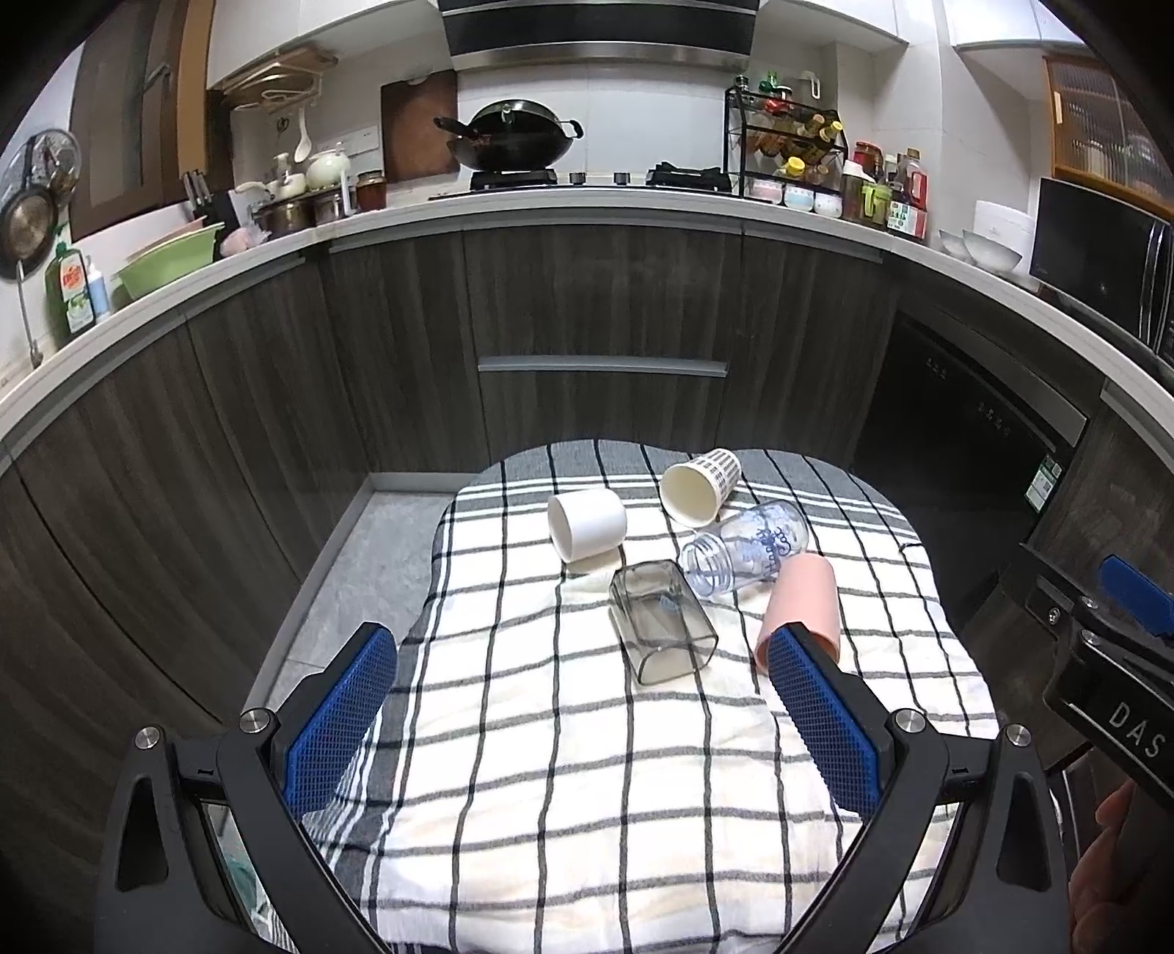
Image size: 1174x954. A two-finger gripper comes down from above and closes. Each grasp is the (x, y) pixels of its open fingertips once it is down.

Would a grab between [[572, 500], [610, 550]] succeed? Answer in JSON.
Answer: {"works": true}

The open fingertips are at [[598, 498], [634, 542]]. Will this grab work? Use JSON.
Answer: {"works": true}

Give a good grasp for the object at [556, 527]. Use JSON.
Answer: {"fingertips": [[544, 518], [632, 518]]}

